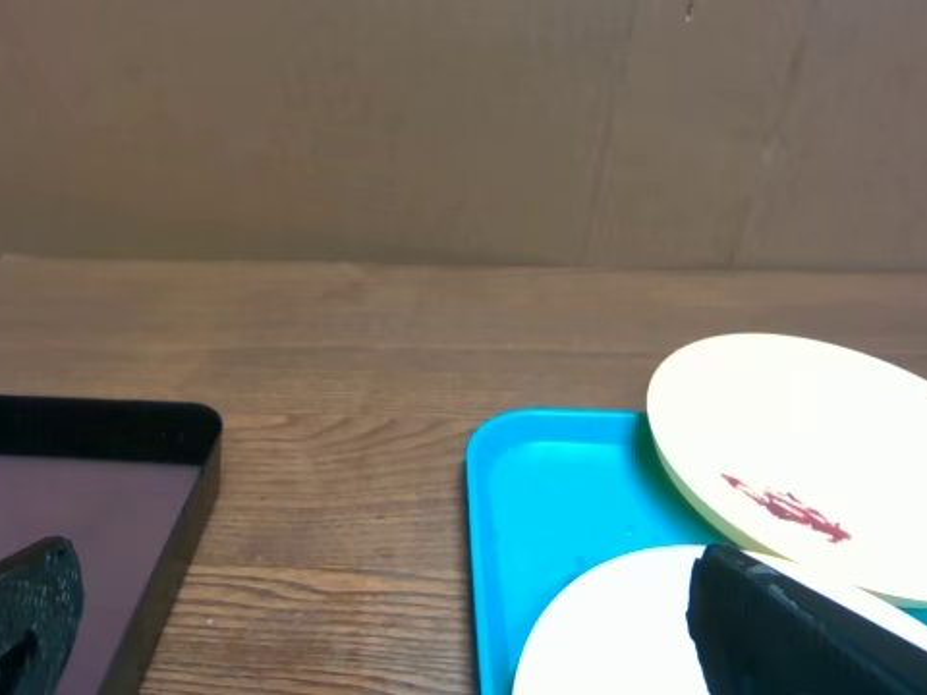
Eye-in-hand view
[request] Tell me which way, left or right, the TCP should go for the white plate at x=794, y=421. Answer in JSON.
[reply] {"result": "right"}
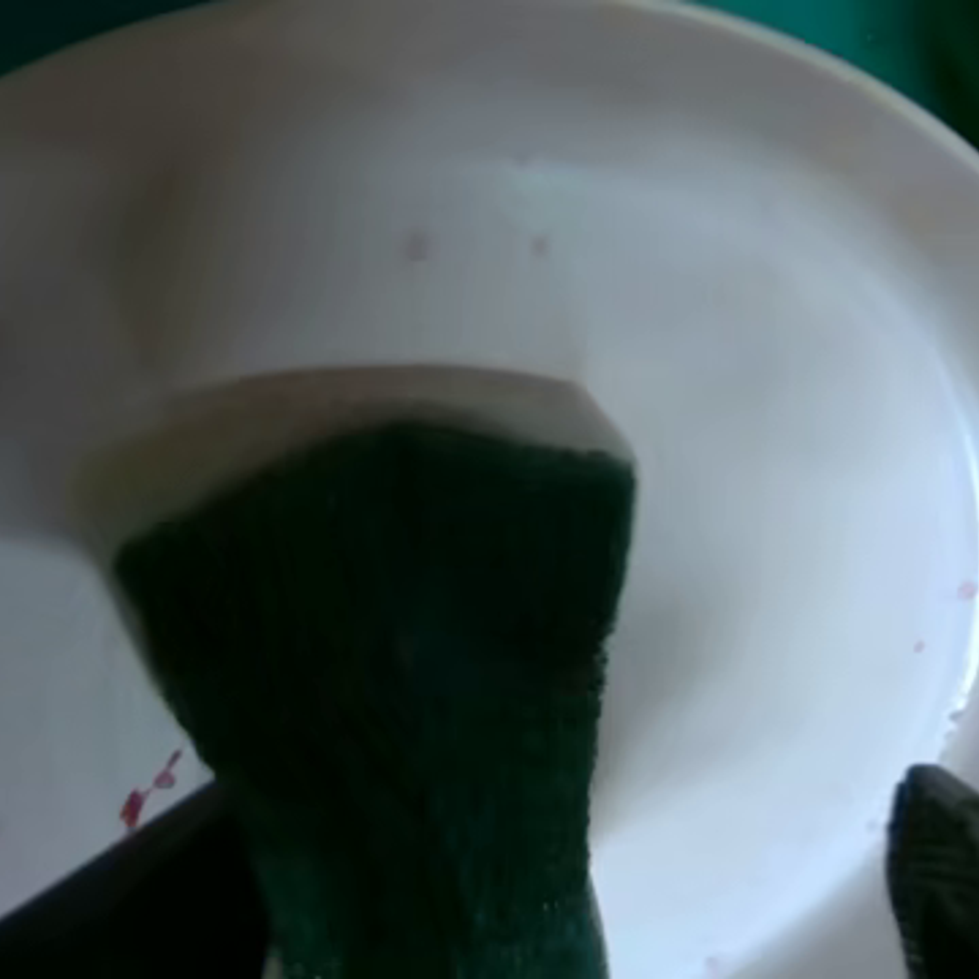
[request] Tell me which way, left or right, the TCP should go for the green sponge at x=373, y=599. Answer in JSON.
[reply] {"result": "left"}
